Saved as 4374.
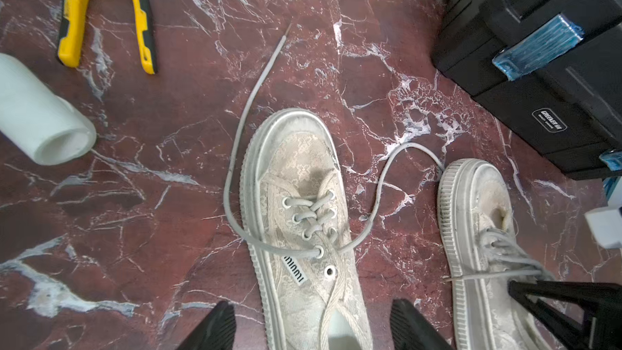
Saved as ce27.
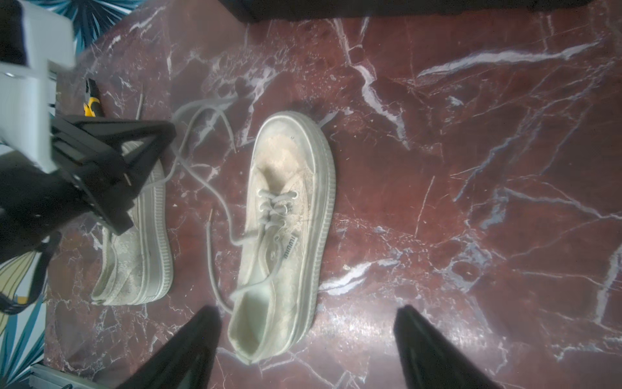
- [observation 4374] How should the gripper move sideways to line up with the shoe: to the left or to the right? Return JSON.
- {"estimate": "right"}
